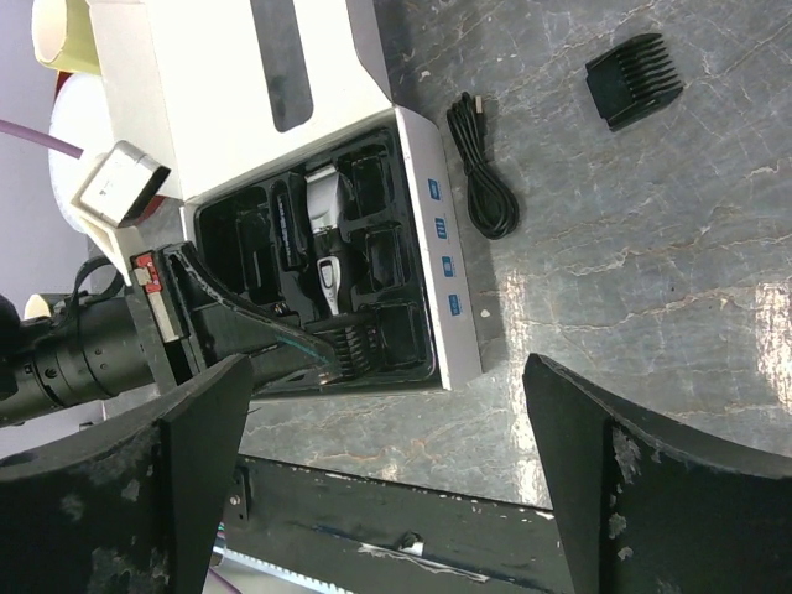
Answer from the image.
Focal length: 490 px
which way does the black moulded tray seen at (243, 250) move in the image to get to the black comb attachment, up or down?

Up.

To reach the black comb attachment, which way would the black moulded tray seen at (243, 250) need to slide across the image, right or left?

Right.

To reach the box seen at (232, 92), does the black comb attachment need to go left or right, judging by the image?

Left.

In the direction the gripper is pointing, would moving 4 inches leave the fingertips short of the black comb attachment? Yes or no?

Yes.

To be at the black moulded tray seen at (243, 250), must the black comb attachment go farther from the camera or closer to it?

Farther.

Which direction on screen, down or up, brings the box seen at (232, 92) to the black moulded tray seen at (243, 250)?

Down.

